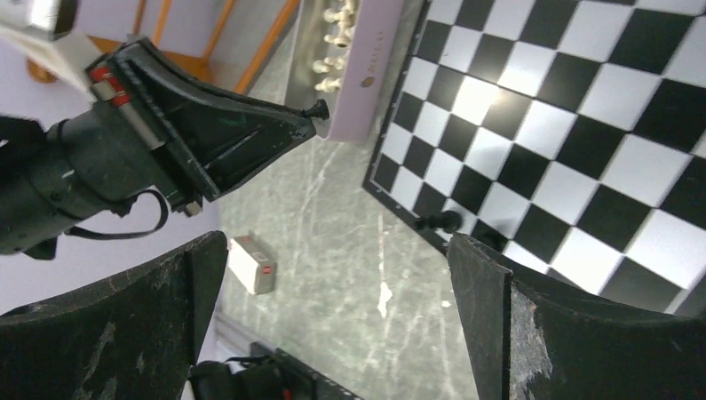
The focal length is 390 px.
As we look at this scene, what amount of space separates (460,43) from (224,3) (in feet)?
2.010

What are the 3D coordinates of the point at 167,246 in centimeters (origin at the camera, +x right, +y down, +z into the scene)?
(-36.7, 9.2, 75.7)

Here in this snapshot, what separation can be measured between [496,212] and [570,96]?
9.2 centimetres

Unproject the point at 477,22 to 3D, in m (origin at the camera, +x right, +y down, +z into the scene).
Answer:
(0.097, -0.138, 0.297)

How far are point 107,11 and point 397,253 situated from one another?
2.332ft

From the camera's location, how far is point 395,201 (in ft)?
1.224

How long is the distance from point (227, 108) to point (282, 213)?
36.3 cm

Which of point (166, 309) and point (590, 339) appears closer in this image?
point (590, 339)

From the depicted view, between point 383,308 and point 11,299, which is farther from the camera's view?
point 11,299

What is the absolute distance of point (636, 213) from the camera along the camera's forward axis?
0.219 m

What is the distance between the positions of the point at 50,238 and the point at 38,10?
0.149m

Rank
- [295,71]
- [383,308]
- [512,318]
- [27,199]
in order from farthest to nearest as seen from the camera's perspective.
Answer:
[295,71], [383,308], [27,199], [512,318]

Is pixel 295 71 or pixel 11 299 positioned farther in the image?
pixel 11 299

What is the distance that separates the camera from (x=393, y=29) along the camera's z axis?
38.7 cm

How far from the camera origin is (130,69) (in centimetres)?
19.8

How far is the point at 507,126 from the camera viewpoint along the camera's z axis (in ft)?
0.916

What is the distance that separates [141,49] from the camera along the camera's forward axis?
0.672ft

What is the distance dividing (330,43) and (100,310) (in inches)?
17.50

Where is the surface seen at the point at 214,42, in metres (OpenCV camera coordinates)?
(-0.284, -0.323, 0.780)

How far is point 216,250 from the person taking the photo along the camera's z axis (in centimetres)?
14.1

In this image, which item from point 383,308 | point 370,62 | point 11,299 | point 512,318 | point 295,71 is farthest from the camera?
point 11,299

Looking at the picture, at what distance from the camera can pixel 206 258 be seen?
13.2cm

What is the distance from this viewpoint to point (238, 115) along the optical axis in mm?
242
